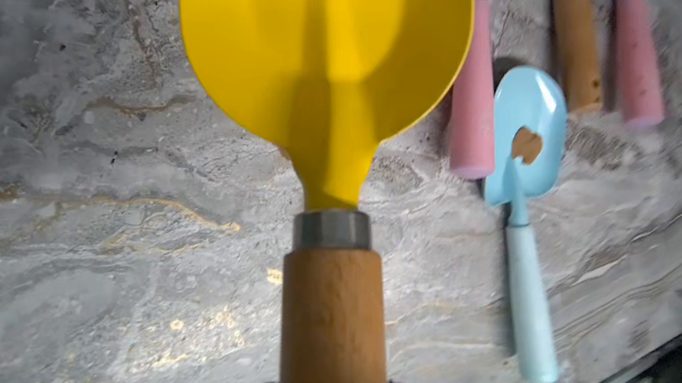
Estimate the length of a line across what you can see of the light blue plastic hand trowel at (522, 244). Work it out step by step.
Actual span ≈ 19.6 cm
Opposite edges: (519, 366), (528, 67)
Apparent span = √((528 - 519)² + (366 - 67)²) = 299 px
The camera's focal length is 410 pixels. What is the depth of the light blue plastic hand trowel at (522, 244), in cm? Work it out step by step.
Distance = focal length · actual span / apparent span = 410 · 19.6 / 299 = 26.9 cm
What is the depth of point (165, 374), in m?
0.205
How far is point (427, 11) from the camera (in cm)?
9.8
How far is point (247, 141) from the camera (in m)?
0.213
